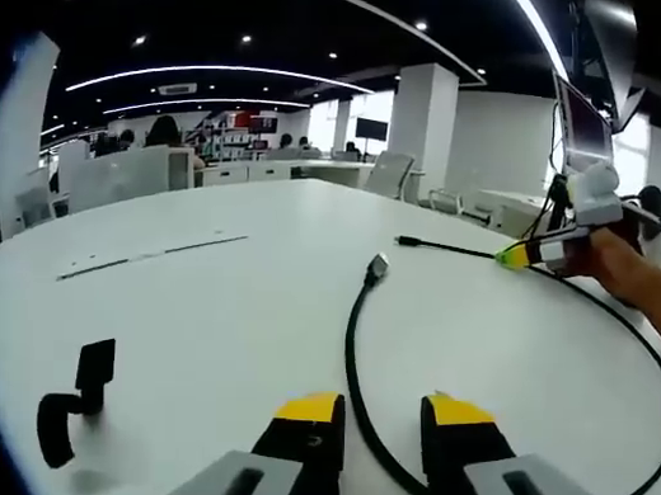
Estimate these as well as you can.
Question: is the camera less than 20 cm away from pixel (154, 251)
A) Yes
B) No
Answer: B)

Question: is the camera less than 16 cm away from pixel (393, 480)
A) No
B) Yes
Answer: B)

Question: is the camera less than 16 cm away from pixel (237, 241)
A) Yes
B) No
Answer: B)

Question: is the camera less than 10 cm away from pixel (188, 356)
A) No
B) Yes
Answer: A)

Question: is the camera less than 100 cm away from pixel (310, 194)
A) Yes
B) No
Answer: A)

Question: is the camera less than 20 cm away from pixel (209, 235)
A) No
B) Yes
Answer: A)

